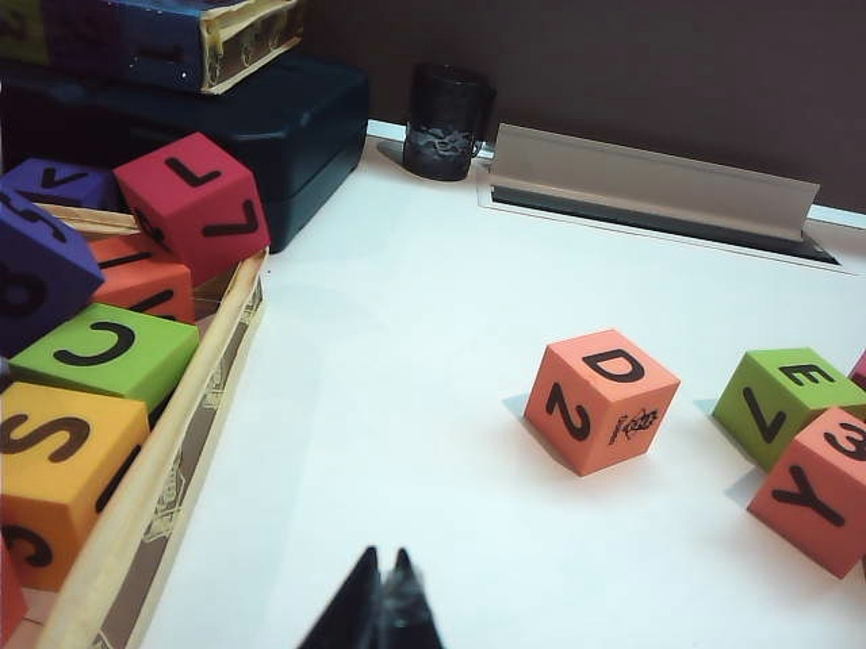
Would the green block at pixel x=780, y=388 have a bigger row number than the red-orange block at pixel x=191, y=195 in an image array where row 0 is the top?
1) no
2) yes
2
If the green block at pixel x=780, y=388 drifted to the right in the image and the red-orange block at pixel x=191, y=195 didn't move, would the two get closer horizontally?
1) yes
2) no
2
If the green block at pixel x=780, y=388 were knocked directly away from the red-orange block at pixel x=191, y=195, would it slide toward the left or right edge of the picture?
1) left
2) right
2
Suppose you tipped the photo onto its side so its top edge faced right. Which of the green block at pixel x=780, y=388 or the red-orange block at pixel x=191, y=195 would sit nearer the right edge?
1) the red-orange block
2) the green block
1
